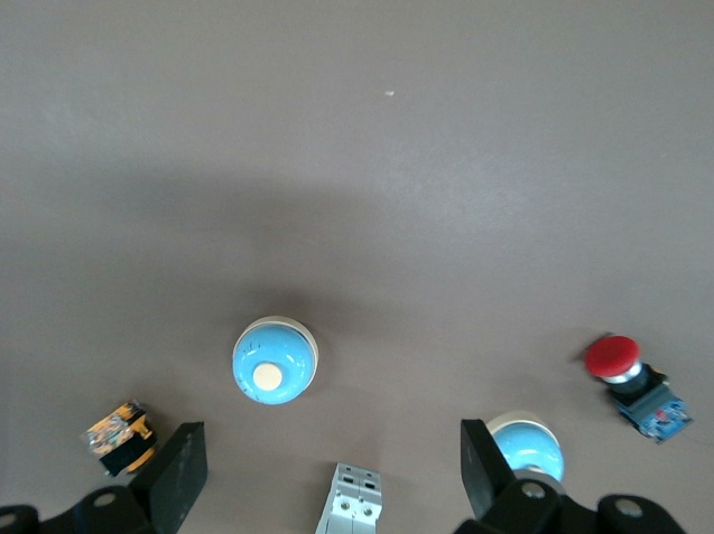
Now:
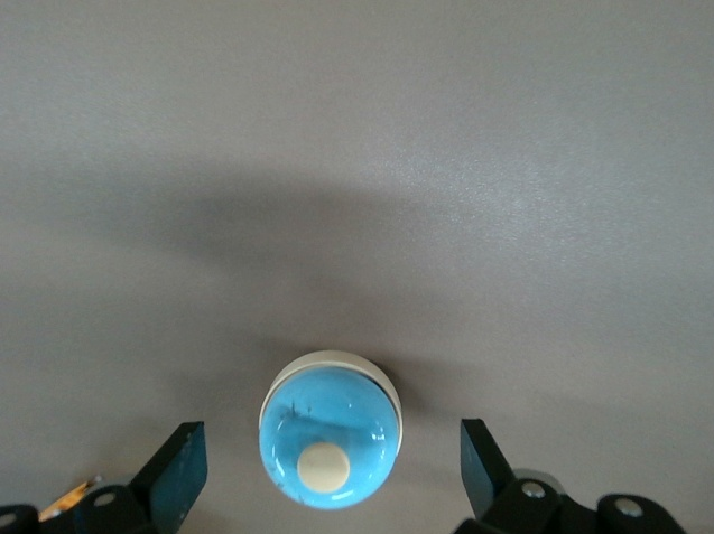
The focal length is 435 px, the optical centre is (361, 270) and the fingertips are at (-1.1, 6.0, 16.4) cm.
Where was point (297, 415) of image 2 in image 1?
[253, 350]
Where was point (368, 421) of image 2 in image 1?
[293, 353]
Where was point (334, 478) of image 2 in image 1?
[274, 382]
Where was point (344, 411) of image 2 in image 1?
[281, 348]
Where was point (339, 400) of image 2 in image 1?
[277, 342]
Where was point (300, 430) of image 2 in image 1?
[255, 358]
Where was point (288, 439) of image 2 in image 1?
[248, 362]
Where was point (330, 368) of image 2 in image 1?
[273, 325]
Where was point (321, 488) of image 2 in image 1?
[266, 387]
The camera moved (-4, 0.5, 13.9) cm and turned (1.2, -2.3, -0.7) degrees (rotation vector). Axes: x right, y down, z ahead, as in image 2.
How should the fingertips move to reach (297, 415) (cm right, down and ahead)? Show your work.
Same point in image 1: (253, 350)
Lens distortion: small
Without the rotation = (253, 350) rotated by (-1.2, 2.3, 0.7) degrees = (270, 357)
Shift in y = 357 - 415 = -58 px
Pixels from centre = 357 - 270 = 87 px
Depth = (focal length * move down - pixels from centre * move ahead) / shift = (435 * 0.5 - 87 * 13.9) / (-58) = (217.5 - 1209.3) / (-58) = -991.8 / (-58) = 17.1 cm
Right of the camera = (x - centre x) * depth / focal length = (297 - 361) * 17.1 / 435 = -2.5 cm
Down from the camera = (y - centre y) * depth / focal length = (415 - 270) * 17.1 / 435 = 5.7 cm
Offset = (right, down, depth) - fingertips = (-2.5, 5.7, 17.1) - (-1.1, 6.0, 16.4) = (-1.4, -0.3, 0.7) cm
Between the fingers? maybe
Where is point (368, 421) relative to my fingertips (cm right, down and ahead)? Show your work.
Same point in image 1: (293, 353)
Lens distortion: small
Without the rotation = (293, 353) rotated by (-1.2, 2.3, 0.7) degrees = (309, 361)
Shift in y = 361 - 421 = -60 px
Pixels from centre = 361 - 270 = 91 px
Depth = (focal length * move down - pixels from centre * move ahead) / shift = (435 * 0.5 - 91 * 13.9) / (-60) = (217.5 - 1264.9) / (-60) = -1047.4 / (-60) = 17.5 cm
Right of the camera = (x - centre x) * depth / focal length = (368 - 361) * 17.5 / 435 = 0.3 cm
Down from the camera = (y - centre y) * depth / focal length = (421 - 270) * 17.5 / 435 = 6.1 cm
Offset = (right, down, depth) - fingertips = (0.3, 6.1, 17.5) - (-1.1, 6.0, 16.4) = (1.4, 0.1, 1.1) cm
Between the fingers? maybe
